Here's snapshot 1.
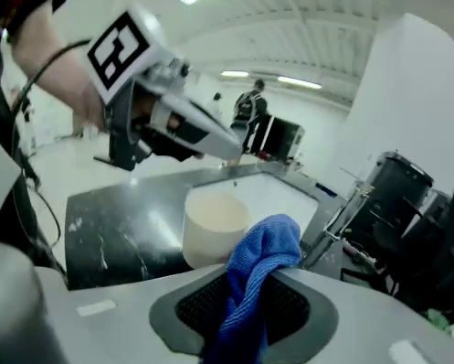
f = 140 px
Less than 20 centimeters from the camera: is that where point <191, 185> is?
no

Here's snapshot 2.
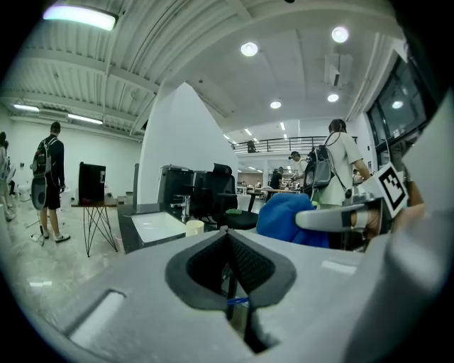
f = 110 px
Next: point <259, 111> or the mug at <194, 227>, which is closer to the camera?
the mug at <194, 227>

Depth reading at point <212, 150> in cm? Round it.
360 centimeters

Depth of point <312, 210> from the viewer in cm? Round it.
11 centimeters

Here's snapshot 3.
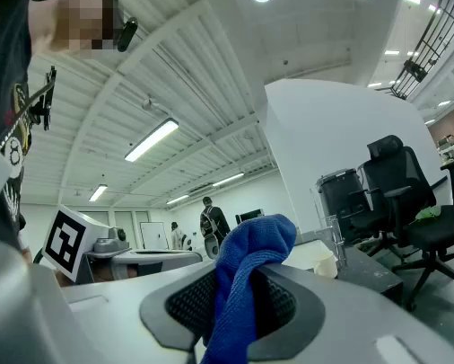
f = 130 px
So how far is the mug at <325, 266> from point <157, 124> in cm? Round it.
261 centimeters

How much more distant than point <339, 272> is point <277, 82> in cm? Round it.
254 centimeters

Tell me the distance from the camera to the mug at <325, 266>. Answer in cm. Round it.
35 centimeters

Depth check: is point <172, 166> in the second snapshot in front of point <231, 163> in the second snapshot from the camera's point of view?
yes

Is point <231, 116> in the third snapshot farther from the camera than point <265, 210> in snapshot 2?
yes

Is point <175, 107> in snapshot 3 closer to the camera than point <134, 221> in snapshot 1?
no

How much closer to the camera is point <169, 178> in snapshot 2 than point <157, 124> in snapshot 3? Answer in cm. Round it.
40 centimeters

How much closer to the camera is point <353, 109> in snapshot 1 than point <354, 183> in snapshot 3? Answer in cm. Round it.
52 centimeters

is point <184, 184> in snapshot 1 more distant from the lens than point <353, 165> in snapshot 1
no

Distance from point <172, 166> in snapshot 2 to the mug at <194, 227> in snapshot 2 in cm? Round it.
157 centimeters

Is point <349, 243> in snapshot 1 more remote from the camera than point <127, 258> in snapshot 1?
yes

